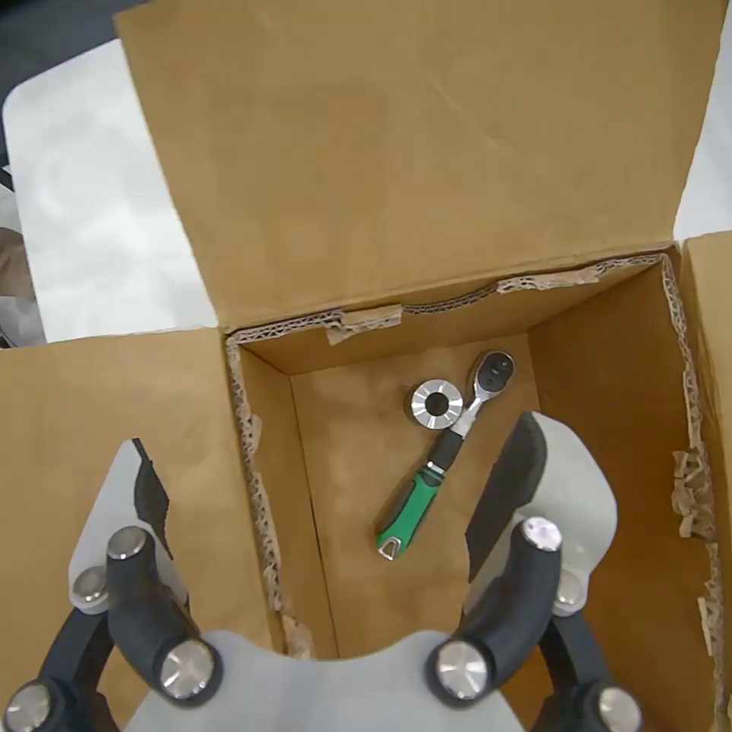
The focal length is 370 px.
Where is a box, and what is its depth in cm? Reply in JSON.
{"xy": [398, 191], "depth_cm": 15.9}
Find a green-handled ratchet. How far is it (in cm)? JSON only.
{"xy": [493, 372], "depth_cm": 32.3}
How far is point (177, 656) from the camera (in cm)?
6.1
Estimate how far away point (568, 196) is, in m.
0.165
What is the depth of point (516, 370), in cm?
34.0
